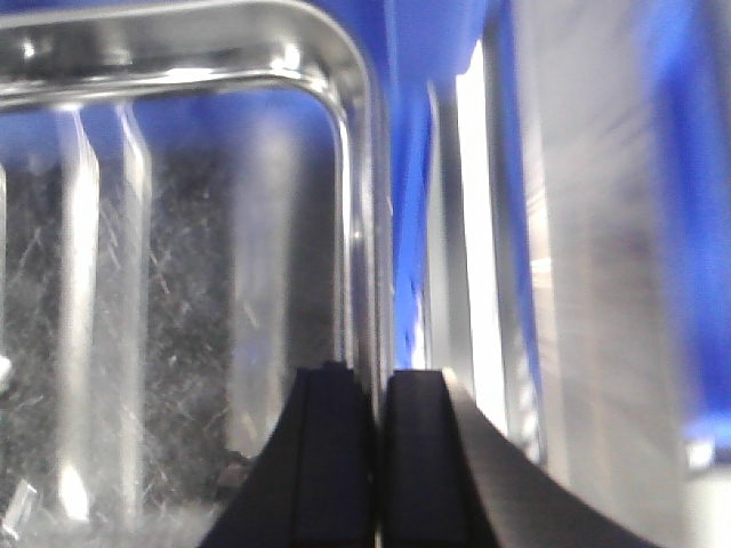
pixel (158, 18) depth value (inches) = 6.7
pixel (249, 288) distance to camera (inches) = 7.8
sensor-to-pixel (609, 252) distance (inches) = 7.8
